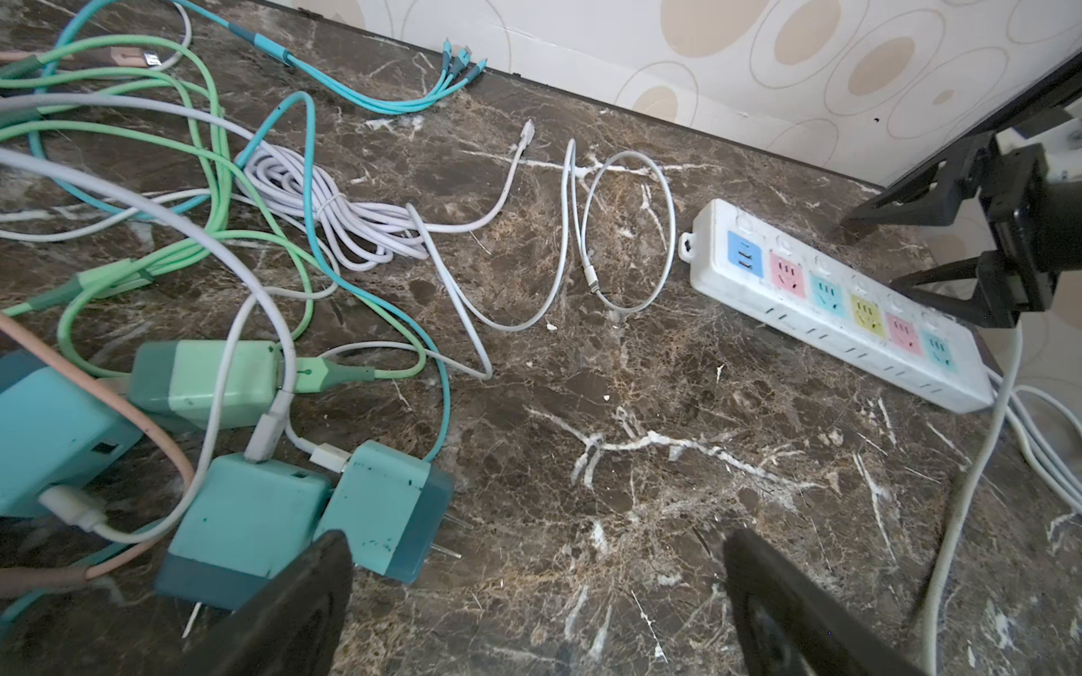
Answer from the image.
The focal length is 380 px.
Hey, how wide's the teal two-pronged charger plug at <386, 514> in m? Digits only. 0.045
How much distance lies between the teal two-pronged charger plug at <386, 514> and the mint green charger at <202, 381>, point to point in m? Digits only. 0.087
